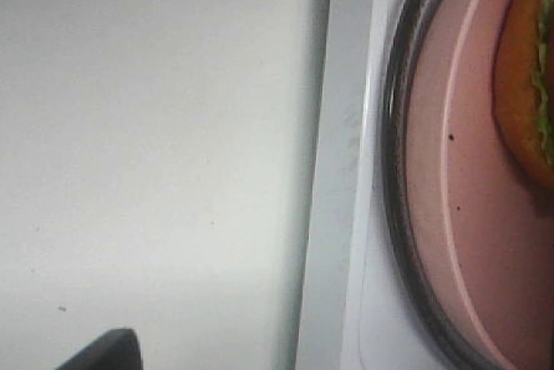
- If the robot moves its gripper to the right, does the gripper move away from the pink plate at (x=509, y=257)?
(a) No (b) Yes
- a
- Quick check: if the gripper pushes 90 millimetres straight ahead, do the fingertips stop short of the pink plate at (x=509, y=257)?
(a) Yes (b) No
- a
